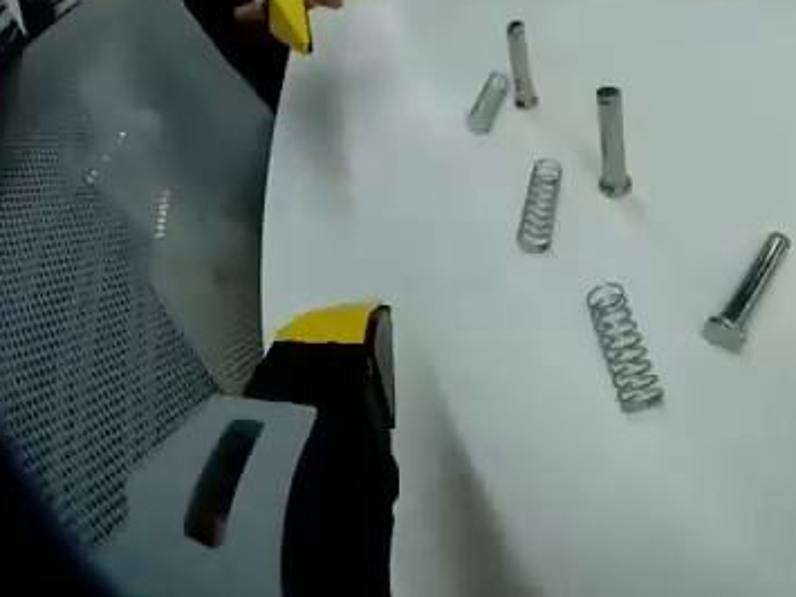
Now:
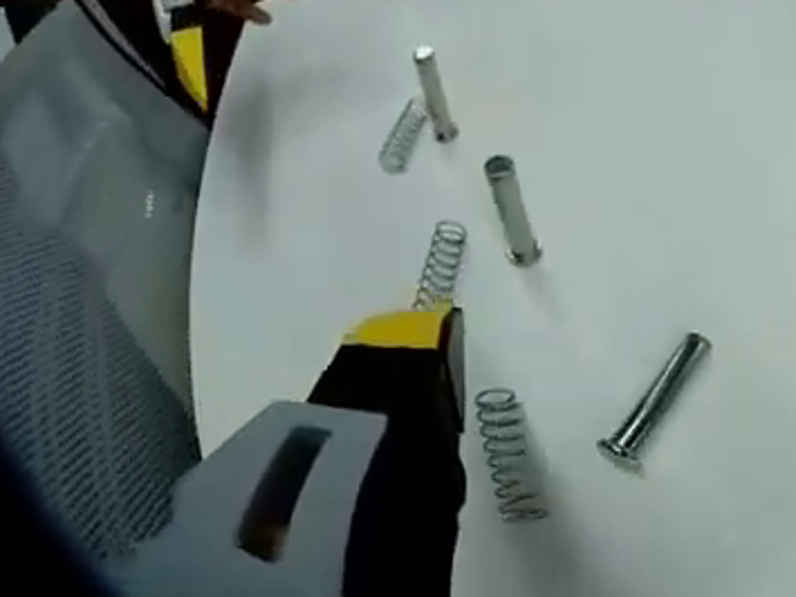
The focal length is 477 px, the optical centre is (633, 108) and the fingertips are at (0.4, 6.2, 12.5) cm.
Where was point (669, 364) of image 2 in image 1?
[760, 255]
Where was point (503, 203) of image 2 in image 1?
[606, 131]
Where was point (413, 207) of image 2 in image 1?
[504, 158]
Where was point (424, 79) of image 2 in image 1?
[513, 46]
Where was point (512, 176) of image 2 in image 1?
[617, 104]
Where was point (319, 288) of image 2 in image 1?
[410, 236]
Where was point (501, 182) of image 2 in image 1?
[608, 107]
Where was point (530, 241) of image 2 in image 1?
[623, 174]
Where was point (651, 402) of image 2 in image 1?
[750, 284]
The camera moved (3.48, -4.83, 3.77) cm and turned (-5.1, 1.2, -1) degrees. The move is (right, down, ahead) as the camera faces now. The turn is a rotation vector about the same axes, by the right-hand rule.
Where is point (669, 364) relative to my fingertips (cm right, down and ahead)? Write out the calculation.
In image 1: (760, 255)
Lens distortion: too large to triangulate
Depth by eye ≈ 15.9 cm
Right of the camera ≈ 1.3 cm
Down from the camera ≈ 9.5 cm
From the fingertips = (right, down, depth) - fingertips = (1.3, 9.5, 15.9) - (0.4, 6.2, 12.5) = (0.9, 3.3, 3.4) cm
Would closing now pinch that exact spot? no
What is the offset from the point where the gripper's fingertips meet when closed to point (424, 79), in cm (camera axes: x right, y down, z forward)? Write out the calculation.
In image 1: (513, 46)
Lens distortion: too large to triangulate
Depth by eye ≈ 24.5 cm
Right of the camera ≈ -11.5 cm
Down from the camera ≈ -1.6 cm
From the fingertips = (right, down, depth) - fingertips = (-11.5, -1.6, 24.5) - (0.4, 6.2, 12.5) = (-11.9, -7.8, 12.0) cm
Would closing now pinch that exact spot? no
